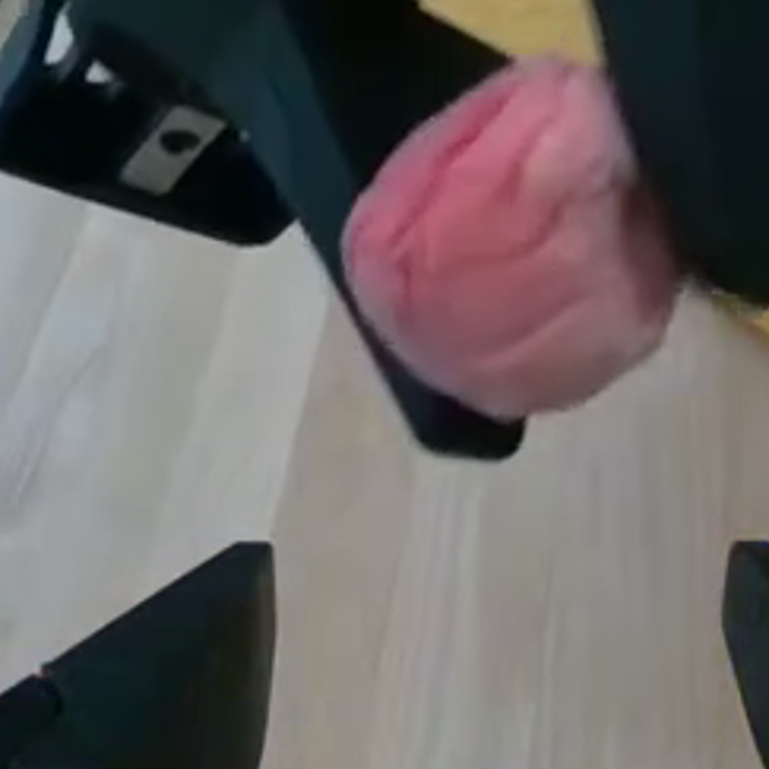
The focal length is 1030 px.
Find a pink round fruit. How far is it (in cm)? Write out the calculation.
Position in the image: (511, 280)
Endpoints: (431, 119), (609, 385)
Apparent span = √((609 − 431)² + (385 − 119)²) = 320 px
Physical span ≈ 2.6 cm
Distance = focal length × physical span / apparent span = 1030 × 2.6 / 320 = 8.4 cm
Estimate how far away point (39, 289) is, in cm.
45.4
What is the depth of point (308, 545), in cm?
32.2
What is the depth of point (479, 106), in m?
0.081
